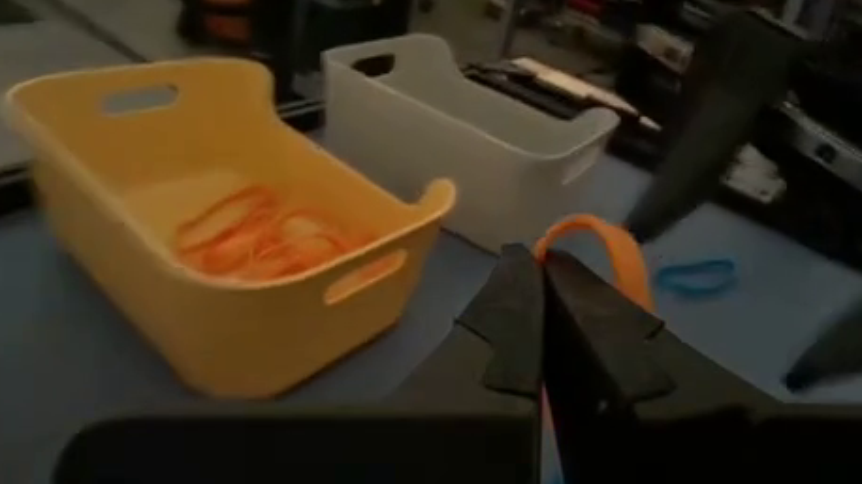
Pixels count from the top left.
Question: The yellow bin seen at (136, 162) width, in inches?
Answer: Approx. 9 in

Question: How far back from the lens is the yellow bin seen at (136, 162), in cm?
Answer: Approx. 37 cm

